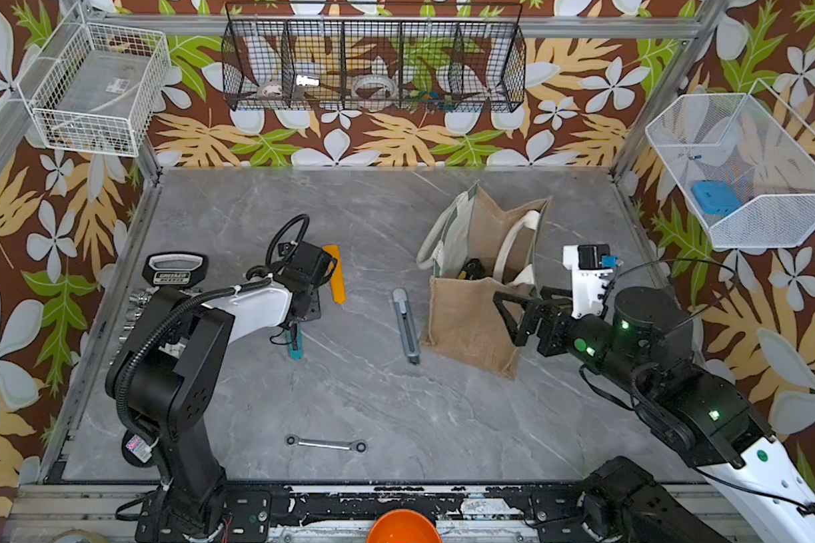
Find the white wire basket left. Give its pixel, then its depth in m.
(93, 87), 0.861 m
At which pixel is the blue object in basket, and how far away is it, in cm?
(714, 197), 82.4 cm
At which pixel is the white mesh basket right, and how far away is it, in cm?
(754, 176), 83.1 cm
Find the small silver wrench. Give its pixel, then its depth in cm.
(357, 446), 82.1 cm
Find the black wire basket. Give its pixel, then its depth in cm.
(410, 57), 98.2 cm
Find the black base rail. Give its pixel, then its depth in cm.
(544, 514), 75.5 cm
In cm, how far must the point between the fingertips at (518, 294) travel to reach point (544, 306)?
9.9
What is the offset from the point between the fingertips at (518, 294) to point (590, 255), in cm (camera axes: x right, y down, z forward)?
5.2, -6.3, -11.1
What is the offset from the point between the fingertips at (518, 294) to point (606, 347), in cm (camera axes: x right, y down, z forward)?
6.2, 4.3, -12.7
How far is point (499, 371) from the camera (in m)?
0.886
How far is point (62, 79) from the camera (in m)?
0.841
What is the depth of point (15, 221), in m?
0.770
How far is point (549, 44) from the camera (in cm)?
99.5
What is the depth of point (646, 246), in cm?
114.3
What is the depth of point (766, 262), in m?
0.809
